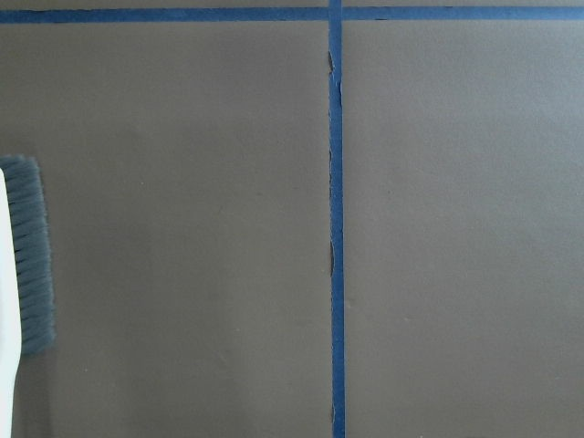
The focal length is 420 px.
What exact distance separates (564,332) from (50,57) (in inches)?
18.18

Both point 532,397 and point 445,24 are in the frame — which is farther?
point 532,397

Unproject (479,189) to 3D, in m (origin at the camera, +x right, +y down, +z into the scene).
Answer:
(0.148, -0.023, 0.336)

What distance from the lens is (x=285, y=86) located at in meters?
0.326

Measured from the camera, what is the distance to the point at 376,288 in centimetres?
33.9

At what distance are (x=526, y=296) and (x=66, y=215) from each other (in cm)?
37.3

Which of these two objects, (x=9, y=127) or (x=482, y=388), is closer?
(x=9, y=127)

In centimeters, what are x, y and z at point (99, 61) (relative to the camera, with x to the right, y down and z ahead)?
(-14.7, -11.9, 32.0)

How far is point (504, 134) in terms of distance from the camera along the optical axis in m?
0.333

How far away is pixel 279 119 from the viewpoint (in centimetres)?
32.8

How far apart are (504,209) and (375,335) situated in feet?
0.474

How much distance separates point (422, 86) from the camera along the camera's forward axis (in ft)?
1.079

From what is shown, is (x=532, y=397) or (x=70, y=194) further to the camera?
(x=532, y=397)

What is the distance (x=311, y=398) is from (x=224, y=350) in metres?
0.081

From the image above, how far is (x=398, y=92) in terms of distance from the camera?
0.329 meters

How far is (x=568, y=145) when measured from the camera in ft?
1.101

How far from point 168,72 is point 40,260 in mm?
177

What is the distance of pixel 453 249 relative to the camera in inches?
13.33

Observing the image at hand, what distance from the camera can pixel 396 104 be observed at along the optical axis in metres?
0.329

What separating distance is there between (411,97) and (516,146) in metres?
0.094

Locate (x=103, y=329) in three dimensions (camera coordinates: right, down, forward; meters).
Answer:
(-0.151, 0.089, 0.336)
